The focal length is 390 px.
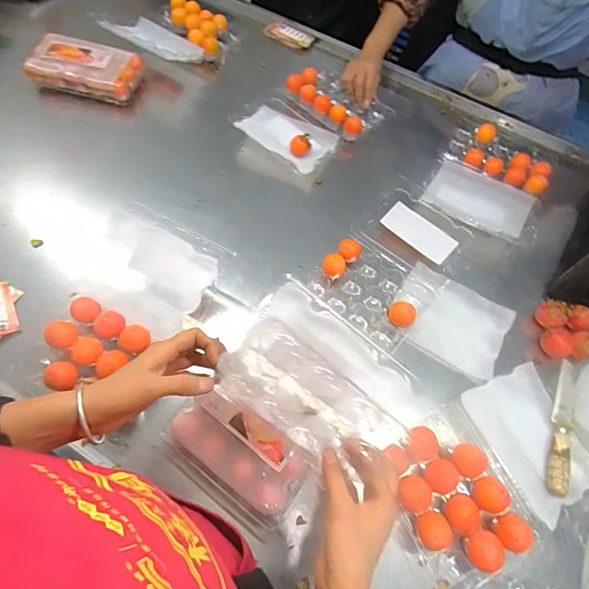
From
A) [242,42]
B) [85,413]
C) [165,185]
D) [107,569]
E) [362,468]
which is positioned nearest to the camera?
[107,569]

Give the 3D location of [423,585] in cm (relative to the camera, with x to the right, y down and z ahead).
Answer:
(16.2, 36.6, 49.0)

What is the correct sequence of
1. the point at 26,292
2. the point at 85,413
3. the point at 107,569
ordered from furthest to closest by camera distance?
1. the point at 26,292
2. the point at 85,413
3. the point at 107,569

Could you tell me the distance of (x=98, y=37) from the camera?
2.969 ft

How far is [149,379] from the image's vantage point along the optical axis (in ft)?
1.24

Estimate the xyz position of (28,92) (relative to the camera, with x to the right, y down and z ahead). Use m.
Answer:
(-0.580, -0.440, 0.848)

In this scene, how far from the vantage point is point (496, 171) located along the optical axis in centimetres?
82.5

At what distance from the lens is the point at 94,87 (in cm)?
81.5

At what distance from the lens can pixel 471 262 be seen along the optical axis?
73.0cm

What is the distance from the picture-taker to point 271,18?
1.04 meters

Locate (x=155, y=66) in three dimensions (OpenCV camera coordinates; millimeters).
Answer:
(-324, -531, 910)

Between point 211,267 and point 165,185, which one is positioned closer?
point 211,267

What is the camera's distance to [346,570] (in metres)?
0.35

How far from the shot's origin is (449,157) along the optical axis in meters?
0.84

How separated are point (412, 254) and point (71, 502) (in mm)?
636

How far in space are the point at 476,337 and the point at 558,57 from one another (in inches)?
25.04

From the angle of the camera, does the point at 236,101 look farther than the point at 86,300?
Yes

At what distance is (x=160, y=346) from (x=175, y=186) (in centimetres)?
46.4

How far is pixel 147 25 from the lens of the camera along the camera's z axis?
93.8 cm

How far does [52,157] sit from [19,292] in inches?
12.54

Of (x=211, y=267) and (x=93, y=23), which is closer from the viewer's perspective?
(x=211, y=267)

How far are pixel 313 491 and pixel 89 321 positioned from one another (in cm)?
41.3

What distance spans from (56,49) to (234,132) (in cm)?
41.9
